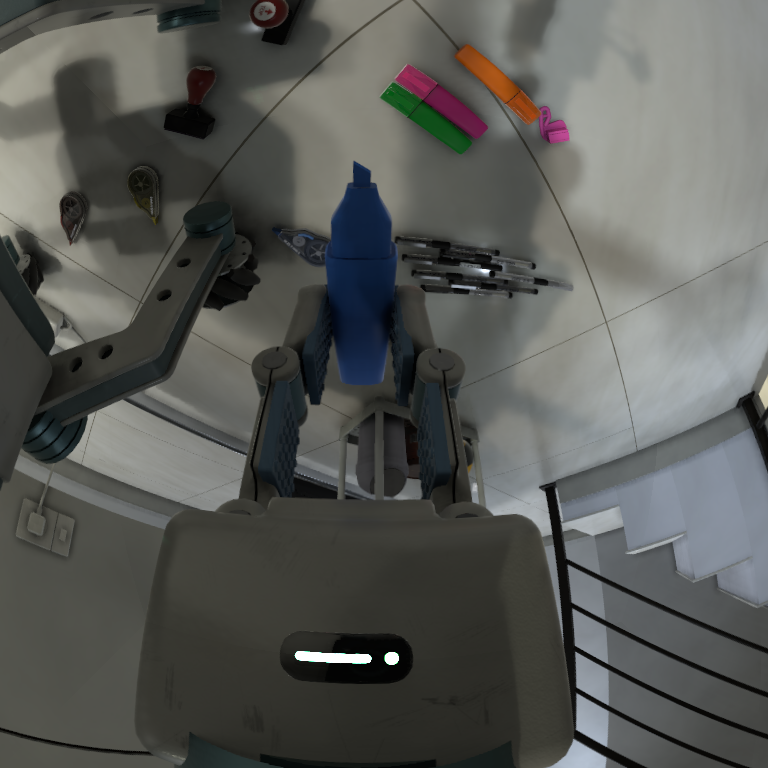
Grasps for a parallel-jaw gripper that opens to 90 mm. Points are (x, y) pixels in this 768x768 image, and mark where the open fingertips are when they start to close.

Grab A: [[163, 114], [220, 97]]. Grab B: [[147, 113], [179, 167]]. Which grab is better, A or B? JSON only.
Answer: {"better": "A", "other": "misses"}

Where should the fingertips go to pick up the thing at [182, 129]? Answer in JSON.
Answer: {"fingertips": [[184, 95], [213, 103]]}

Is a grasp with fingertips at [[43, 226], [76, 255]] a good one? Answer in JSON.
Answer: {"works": false, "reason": "misses"}

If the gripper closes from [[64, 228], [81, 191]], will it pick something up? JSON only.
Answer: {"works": true}

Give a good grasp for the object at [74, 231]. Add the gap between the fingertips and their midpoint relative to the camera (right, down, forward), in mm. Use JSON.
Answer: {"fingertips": [[57, 205], [86, 227]], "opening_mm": 68, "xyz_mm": [-473, -254, 339]}

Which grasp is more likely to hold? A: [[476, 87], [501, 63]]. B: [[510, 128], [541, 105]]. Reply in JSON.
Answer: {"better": "A", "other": "off_balance"}

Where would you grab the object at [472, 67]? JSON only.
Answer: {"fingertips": [[481, 94], [510, 68]]}

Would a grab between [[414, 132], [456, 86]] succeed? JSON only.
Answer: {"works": true}

